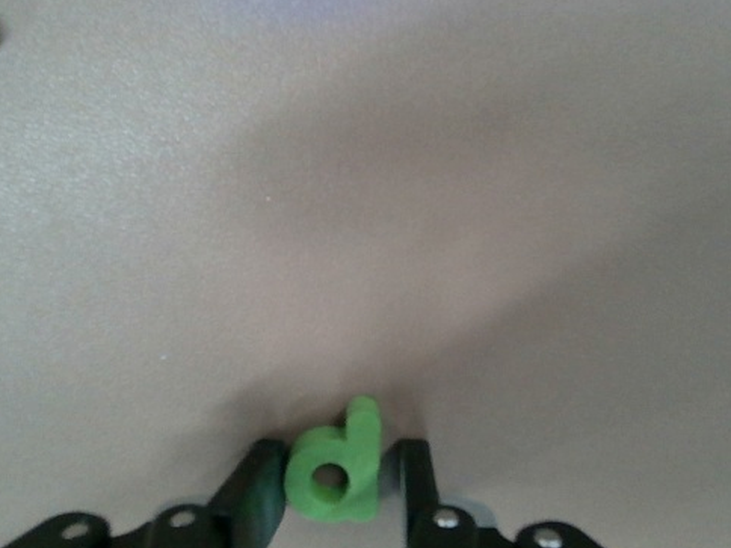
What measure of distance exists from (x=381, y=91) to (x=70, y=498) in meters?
0.135

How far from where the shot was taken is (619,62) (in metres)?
0.132

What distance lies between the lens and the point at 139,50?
5.16 inches

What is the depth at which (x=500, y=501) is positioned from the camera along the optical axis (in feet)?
0.527

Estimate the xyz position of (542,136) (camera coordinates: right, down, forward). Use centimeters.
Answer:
(4.2, -3.2, 13.6)

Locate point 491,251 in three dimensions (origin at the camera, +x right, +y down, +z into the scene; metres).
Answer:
(0.031, -0.006, 0.143)

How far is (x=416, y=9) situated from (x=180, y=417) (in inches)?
4.57

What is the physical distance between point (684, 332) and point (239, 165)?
0.120 m

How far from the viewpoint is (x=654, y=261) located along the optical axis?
0.471 ft

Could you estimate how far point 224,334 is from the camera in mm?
148

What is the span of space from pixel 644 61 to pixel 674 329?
0.067 meters

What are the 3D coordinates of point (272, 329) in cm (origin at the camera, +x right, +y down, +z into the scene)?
(-2.3, 1.4, 14.8)

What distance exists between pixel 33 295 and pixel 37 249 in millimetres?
12

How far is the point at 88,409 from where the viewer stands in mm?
153

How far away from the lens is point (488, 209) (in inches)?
5.52

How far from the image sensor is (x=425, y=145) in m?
0.136

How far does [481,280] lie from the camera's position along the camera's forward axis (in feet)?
0.474
